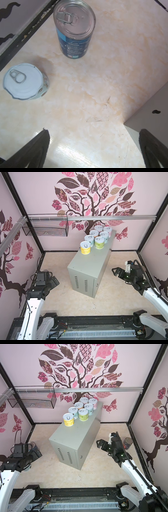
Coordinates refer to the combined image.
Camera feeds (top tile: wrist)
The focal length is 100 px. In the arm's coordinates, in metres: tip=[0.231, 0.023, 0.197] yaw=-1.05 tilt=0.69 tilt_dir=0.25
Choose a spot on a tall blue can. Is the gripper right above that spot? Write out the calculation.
Tall blue can: at (74, 29)
Spot straight below the gripper: (78, 113)
Error right in the image ~ -0.019 m
Error up in the image ~ 0.165 m
Image right, in the arm's axes = (cos(yaw), sin(yaw)) = (cos(-1.05), sin(-1.05)) = (0.498, -0.867)
Image up, in the arm's axes = (-sin(yaw), cos(yaw)) = (0.867, 0.498)
Move = error right * image right + error up * image up = -0.019 * (0.498, -0.867) + 0.165 * (0.867, 0.498) = (0.134, 0.099) m
Goal = tip + move = (0.231, 0.023) + (0.134, 0.099) = (0.365, 0.122) m
Distance to move = sqrt(0.134**2 + 0.099**2) = 0.167 m
Lined up (within 0.02 m)? 0.167 >= 0.02, so no
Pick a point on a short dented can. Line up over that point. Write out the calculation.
Short dented can: at (24, 81)
Spot straight below the gripper: (78, 113)
Error right in the image ~ -0.119 m
Error up in the image ~ 0.072 m
Image right, in the arm's axes = (cos(yaw), sin(yaw)) = (cos(-1.05), sin(-1.05)) = (0.498, -0.867)
Image up, in the arm's axes = (-sin(yaw), cos(yaw)) = (0.867, 0.498)
Move = error right * image right + error up * image up = -0.119 * (0.498, -0.867) + 0.072 * (0.867, 0.498) = (0.003, 0.139) m
Goal = tip + move = (0.231, 0.023) + (0.003, 0.139) = (0.234, 0.162) m
Distance to move = sqrt(0.003**2 + 0.139**2) = 0.139 m
Already lined up (within 0.02 m)? 0.139 >= 0.02, so no
